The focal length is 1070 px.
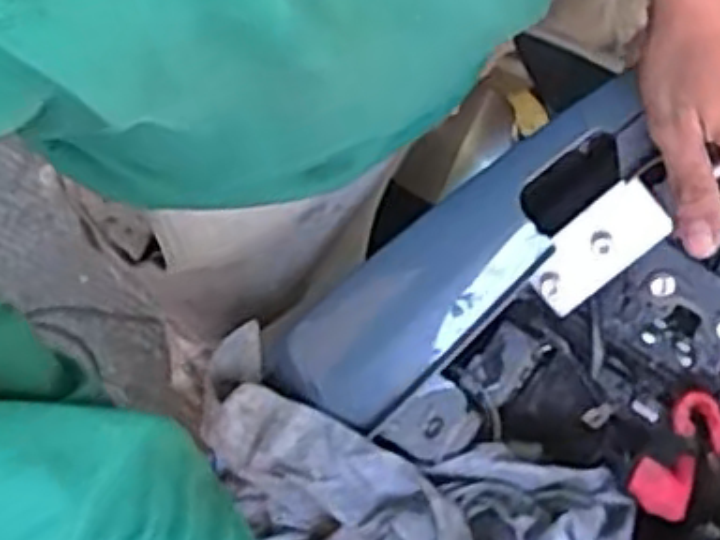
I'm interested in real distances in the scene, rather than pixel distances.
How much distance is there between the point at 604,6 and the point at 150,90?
1.774 ft

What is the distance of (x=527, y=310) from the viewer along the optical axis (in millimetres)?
677

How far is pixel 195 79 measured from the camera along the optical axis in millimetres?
395

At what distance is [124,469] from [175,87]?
5.83 inches

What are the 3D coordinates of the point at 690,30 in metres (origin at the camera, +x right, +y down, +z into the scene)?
(0.157, -0.113, 0.485)

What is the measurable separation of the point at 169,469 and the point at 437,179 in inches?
22.62

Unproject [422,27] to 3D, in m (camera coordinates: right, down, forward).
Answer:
(0.027, -0.105, 0.455)

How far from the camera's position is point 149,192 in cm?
56.4

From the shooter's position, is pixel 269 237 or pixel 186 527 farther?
pixel 269 237

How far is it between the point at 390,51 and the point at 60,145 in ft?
0.653

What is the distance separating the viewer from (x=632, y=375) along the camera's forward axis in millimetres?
667

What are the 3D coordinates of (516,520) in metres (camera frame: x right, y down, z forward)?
(0.090, 0.142, 0.619)

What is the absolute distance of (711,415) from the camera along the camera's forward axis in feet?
2.110

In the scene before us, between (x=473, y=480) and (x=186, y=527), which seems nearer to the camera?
(x=186, y=527)

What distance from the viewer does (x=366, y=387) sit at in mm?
657

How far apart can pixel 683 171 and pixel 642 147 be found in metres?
0.086

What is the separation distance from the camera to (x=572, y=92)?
68.2cm

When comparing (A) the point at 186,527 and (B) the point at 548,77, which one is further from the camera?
(B) the point at 548,77

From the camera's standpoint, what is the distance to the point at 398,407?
2.041 ft

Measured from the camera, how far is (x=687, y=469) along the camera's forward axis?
0.632 meters

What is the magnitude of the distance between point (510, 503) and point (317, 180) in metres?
0.219
